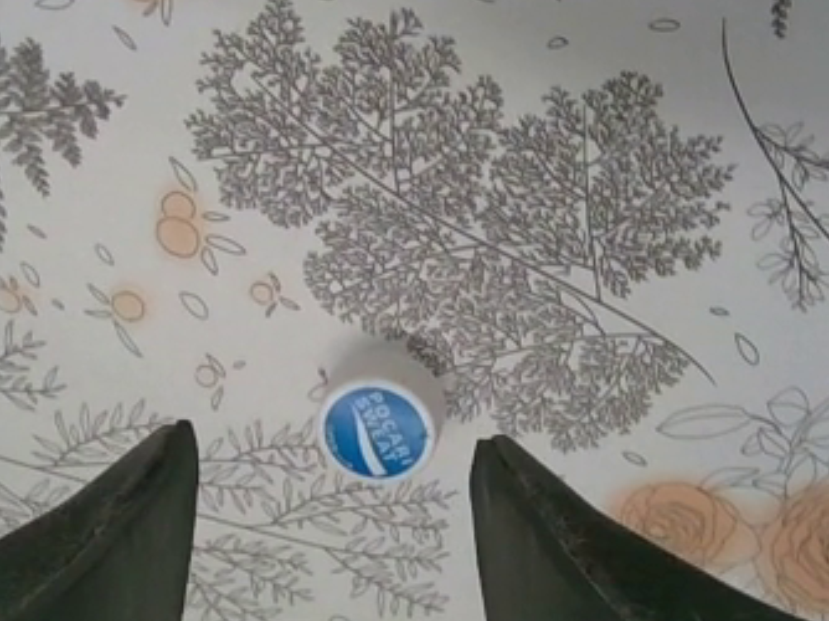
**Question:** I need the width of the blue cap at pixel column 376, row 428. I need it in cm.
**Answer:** roughly 2.5 cm

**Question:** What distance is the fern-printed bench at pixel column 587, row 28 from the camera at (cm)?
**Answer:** roughly 20.1 cm

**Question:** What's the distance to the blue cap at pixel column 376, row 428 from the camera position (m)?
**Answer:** roughly 0.231 m

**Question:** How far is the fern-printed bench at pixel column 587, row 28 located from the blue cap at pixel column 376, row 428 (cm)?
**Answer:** roughly 10.0 cm

